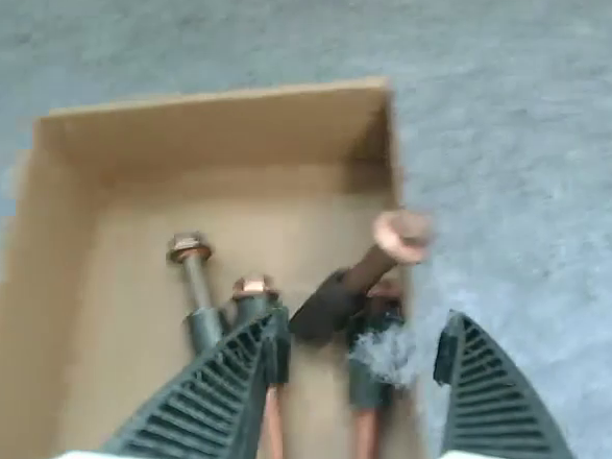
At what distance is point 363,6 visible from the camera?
0.844 feet

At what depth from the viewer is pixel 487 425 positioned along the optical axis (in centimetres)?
8.4

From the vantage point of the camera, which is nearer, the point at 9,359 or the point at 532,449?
the point at 532,449

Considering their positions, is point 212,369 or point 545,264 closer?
point 212,369

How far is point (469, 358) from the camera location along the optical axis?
0.101 metres

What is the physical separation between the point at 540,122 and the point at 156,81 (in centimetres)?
19.9

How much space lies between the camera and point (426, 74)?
0.763 feet

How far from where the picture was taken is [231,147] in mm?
215

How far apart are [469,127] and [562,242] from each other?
0.218 ft

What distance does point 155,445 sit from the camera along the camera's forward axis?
0.081 meters

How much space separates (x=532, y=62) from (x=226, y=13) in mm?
168

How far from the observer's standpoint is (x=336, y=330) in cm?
18.5

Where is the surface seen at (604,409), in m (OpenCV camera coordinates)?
(0.107, 0.065, 0.164)

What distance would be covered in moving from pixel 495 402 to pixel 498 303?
0.105 meters

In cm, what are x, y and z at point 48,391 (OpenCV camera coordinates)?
(-10.5, 6.6, 19.7)

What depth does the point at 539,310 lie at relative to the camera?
0.594ft

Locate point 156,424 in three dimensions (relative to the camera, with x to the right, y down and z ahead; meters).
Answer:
(-0.027, 0.035, 0.086)

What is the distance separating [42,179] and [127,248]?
4.6 centimetres

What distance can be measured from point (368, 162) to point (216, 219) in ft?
0.250

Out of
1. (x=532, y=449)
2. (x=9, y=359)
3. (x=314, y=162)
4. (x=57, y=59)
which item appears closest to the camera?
(x=532, y=449)

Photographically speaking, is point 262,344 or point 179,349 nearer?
point 262,344

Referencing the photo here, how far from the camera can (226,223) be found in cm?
22.1

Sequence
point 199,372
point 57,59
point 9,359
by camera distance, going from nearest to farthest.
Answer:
point 199,372
point 9,359
point 57,59
